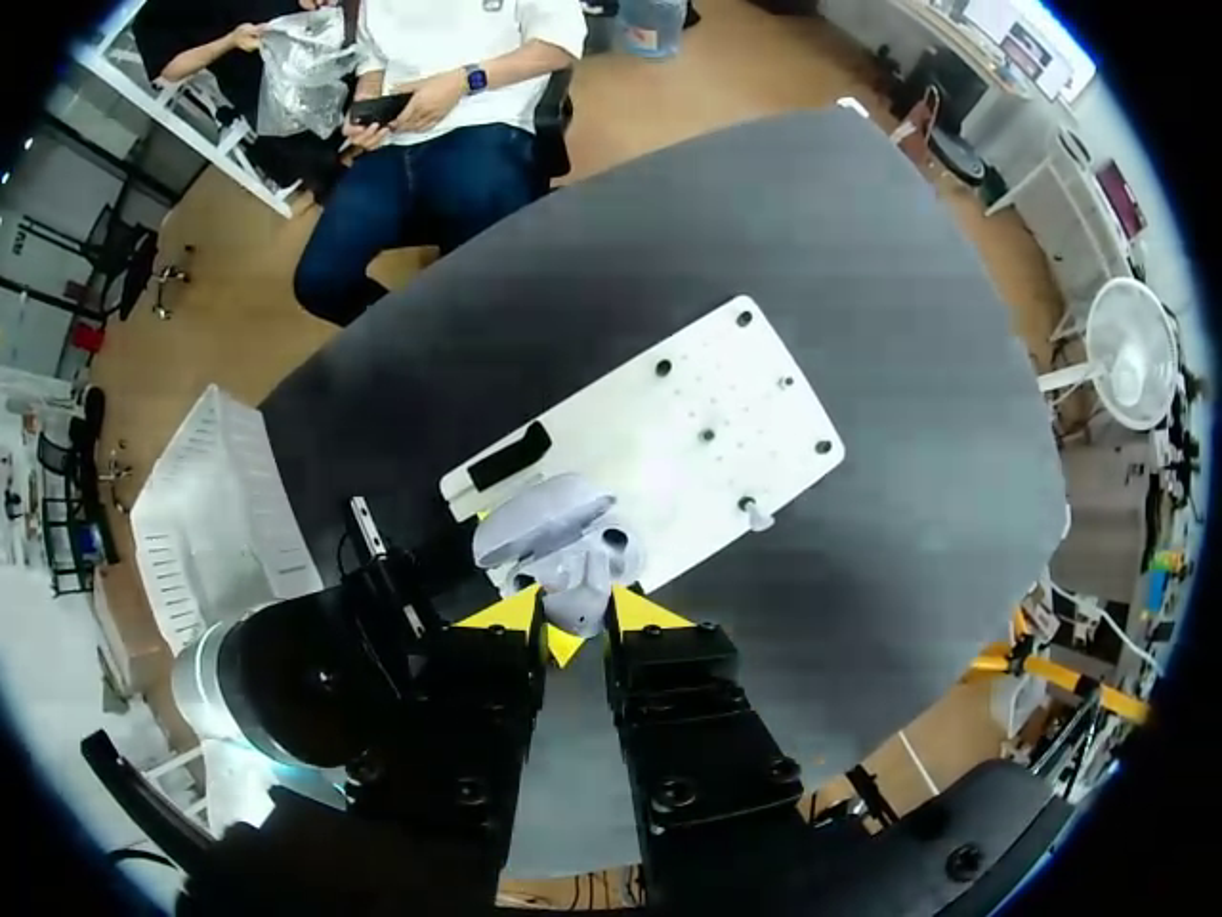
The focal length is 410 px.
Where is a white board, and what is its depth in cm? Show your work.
Pixel: (634, 430)
Edge pixels: (592, 385), (700, 563)
Apparent span = √((700 − 592)² + (563 − 385)²) = 208 px
Actual span ≈ 15.9 cm
Distance from the camera = focal length × actual span / apparent span = 410 × 15.9 / 208 = 31.3 cm
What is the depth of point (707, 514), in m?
0.292
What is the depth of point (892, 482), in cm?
28.4
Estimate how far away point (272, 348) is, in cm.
119.9
